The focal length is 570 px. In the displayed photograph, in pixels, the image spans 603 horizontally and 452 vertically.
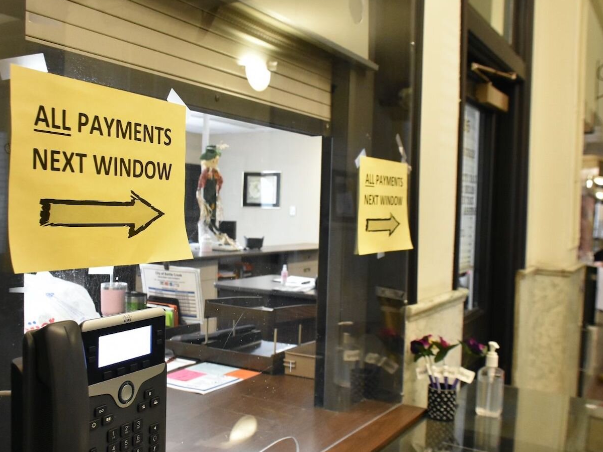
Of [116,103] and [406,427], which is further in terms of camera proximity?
[406,427]

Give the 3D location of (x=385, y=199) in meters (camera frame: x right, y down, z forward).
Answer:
(0.22, -0.07, 1.49)

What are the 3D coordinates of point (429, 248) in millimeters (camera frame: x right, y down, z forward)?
(394, 69, 1795)

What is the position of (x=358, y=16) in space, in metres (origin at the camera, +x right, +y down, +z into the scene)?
(0.14, -0.53, 1.45)

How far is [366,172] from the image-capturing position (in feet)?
4.64

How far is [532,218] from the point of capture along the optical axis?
3.43 m

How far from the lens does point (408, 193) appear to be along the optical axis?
162cm

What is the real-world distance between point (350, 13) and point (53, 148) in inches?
39.2

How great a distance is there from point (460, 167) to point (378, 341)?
758mm

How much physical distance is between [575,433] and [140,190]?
4.54 ft

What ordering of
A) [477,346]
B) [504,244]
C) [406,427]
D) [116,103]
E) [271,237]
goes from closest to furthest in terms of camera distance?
[116,103], [271,237], [406,427], [477,346], [504,244]

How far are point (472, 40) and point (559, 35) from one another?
4.71 feet

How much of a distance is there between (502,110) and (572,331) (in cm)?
155

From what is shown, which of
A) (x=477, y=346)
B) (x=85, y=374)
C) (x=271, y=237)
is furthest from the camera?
(x=477, y=346)

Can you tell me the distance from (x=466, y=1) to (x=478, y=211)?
1.39 meters

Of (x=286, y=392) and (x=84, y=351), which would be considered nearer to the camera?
(x=84, y=351)

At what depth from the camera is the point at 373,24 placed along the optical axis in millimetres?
1510

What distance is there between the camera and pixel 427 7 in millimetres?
1677

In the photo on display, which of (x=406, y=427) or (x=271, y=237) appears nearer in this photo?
(x=271, y=237)

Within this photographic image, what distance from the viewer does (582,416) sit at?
1698 mm

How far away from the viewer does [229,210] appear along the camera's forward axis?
961 mm

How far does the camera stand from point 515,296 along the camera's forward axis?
124 inches

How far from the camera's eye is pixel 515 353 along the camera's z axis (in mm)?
3154
